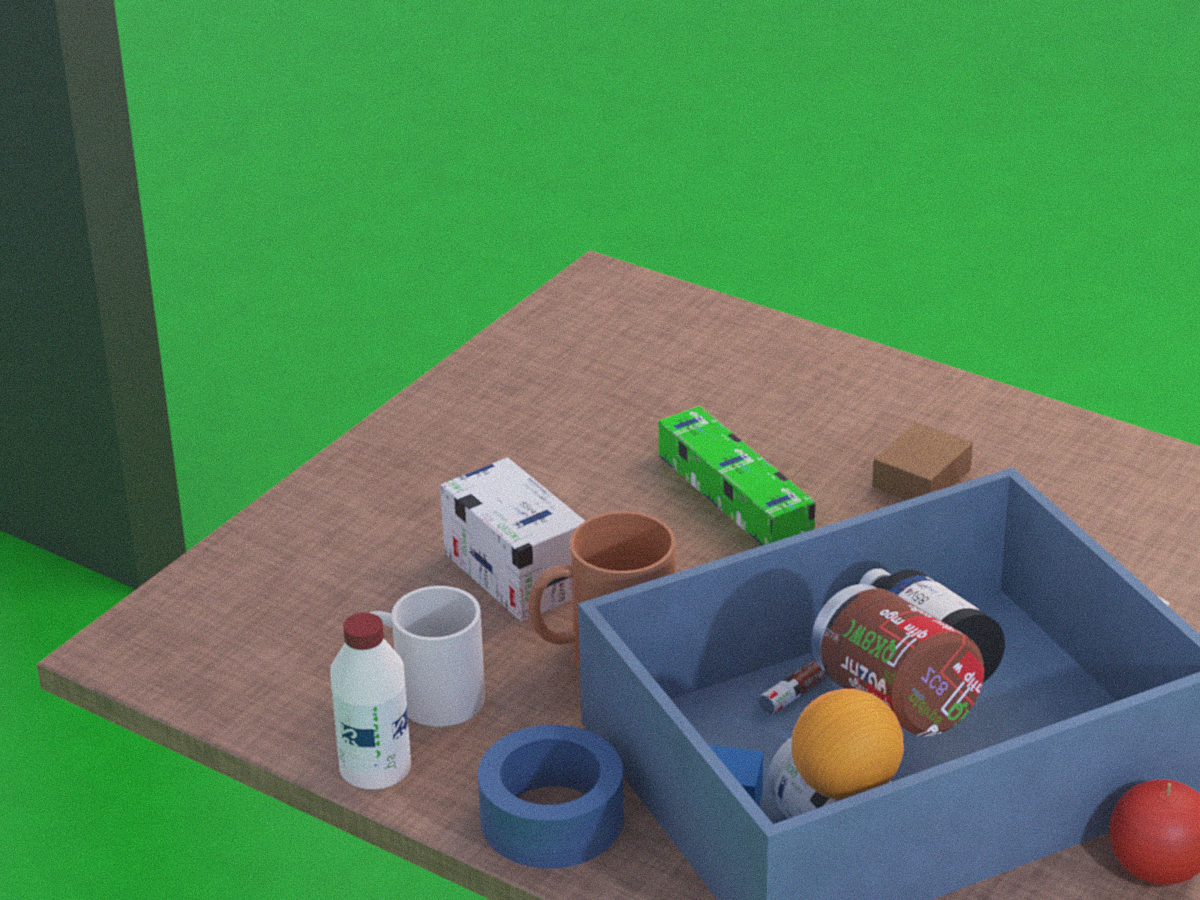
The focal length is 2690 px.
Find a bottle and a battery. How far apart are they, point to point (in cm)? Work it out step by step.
Bottle: pixel (370, 706), depth ≈ 204.1 cm
Battery: pixel (792, 687), depth ≈ 215.0 cm
Offset across the image ≈ 32.8 cm
Depth offset = 215.0 - 204.1 = 10.9 cm
Distance = √(offset across the image² + depth offset²) = √(32.8² + 10.9²) = 34.6 cm
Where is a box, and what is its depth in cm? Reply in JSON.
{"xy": [921, 462], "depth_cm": 238.9}
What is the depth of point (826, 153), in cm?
465.2
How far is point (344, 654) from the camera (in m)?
2.038
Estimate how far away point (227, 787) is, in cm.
330.7
